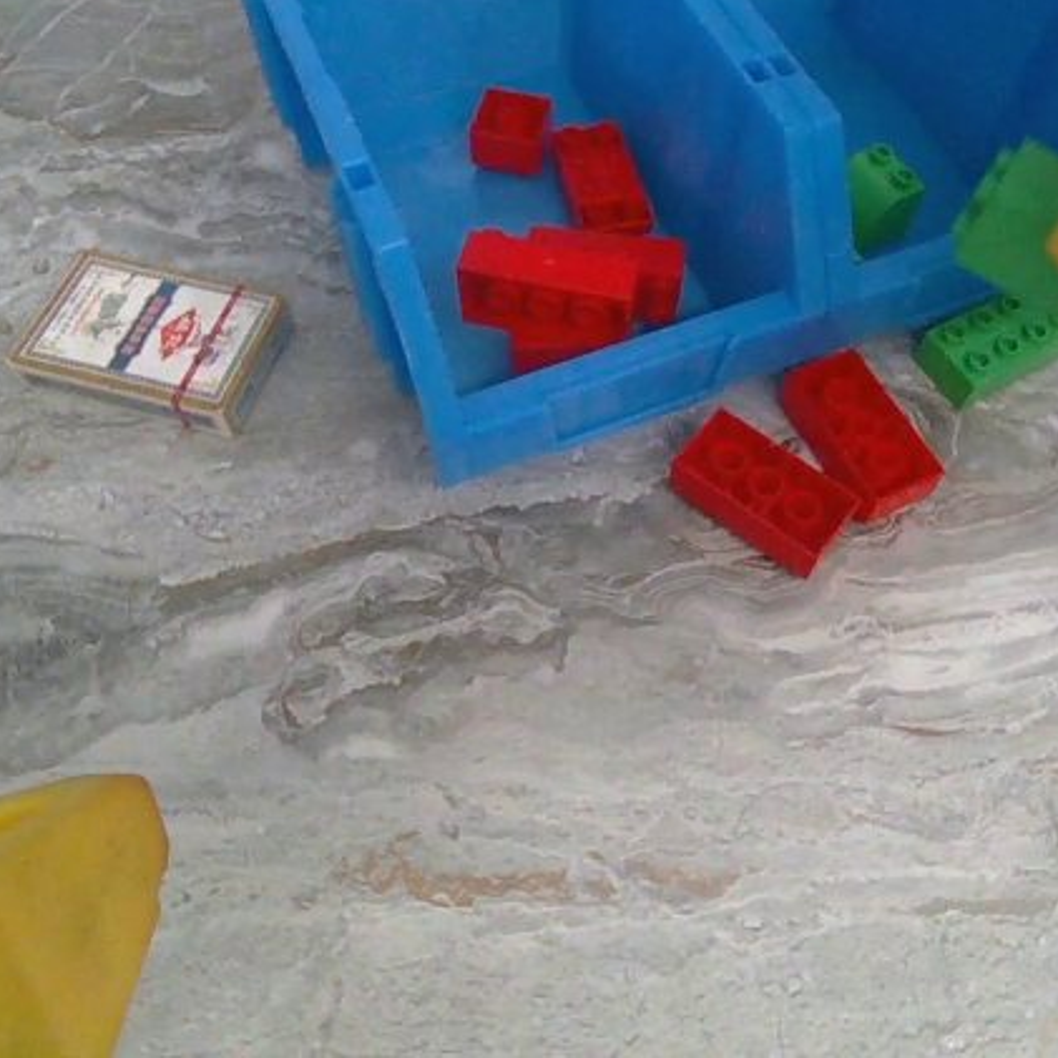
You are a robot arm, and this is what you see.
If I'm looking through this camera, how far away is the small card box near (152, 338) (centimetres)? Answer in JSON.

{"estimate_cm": 38.0}

